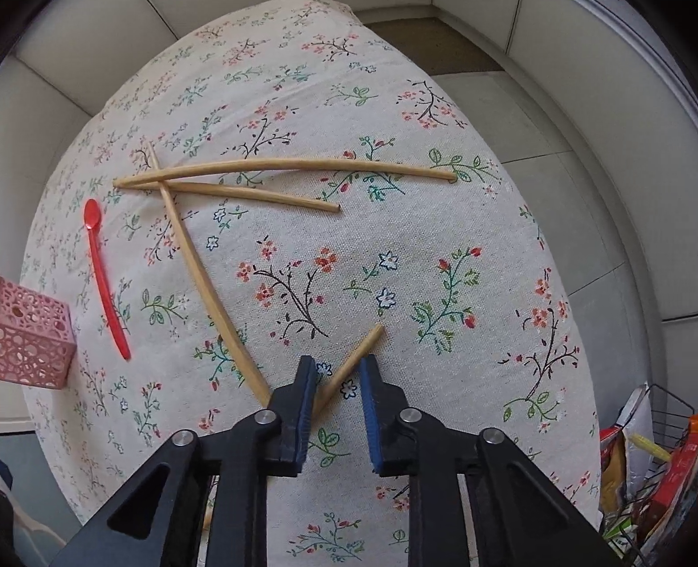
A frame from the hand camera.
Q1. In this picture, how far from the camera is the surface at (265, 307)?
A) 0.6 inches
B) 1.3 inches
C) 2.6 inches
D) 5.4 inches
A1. D

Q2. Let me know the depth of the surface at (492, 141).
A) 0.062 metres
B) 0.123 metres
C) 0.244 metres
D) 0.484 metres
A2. D

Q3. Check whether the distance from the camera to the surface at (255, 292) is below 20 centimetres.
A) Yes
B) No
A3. A

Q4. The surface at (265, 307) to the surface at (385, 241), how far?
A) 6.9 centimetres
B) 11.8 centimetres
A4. A

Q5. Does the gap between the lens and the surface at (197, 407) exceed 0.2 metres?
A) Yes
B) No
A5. B

